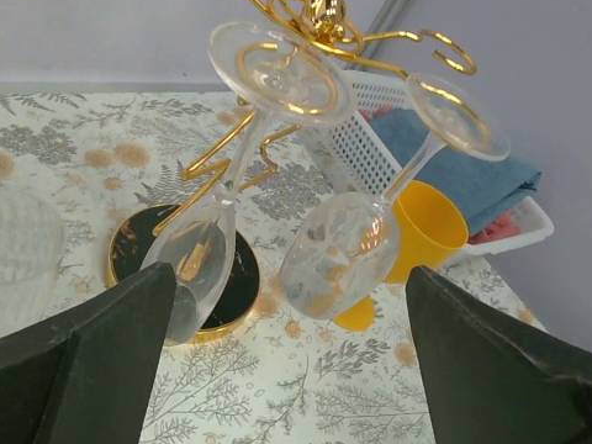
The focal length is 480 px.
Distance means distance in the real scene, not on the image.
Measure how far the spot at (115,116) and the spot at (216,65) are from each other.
About 18.2 inches.
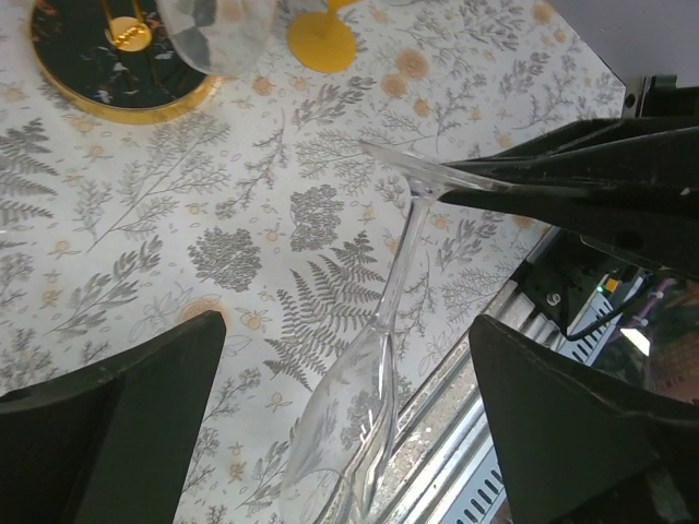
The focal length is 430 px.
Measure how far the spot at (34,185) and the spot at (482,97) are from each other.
About 18.2 inches.
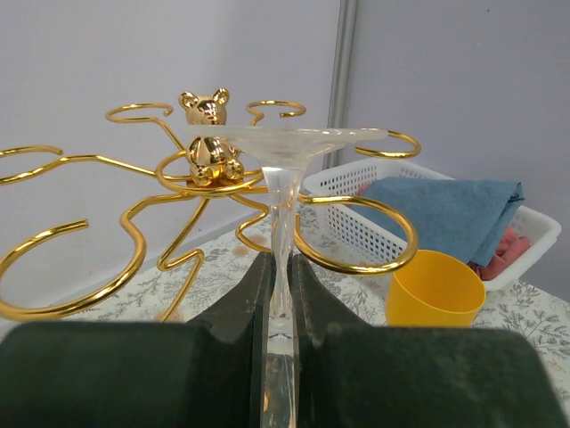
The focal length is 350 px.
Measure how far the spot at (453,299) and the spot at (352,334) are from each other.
About 13.5 inches.
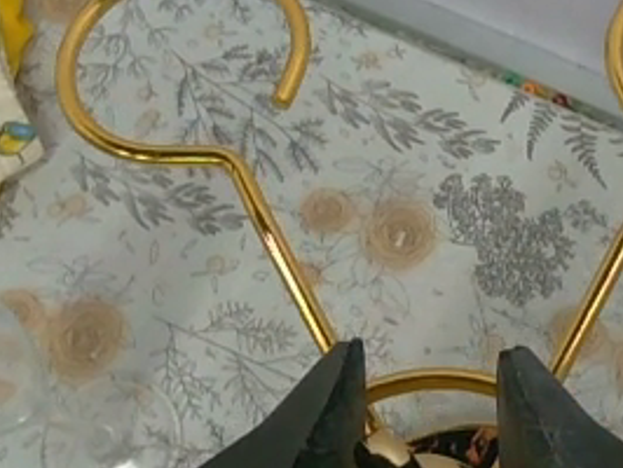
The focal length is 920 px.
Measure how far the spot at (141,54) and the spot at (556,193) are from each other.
About 10.1 inches.
